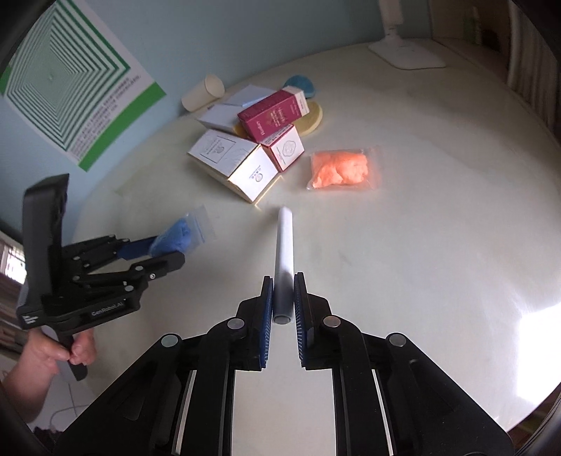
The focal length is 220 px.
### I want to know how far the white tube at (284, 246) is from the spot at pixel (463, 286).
roughly 15.2 centimeters

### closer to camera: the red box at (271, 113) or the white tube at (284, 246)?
the white tube

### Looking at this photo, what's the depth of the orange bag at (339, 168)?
roughly 19.0 centimeters

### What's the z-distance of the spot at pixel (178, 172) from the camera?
roughly 32.7 centimeters

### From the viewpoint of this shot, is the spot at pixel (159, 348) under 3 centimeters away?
no

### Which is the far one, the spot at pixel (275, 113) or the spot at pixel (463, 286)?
the spot at pixel (275, 113)

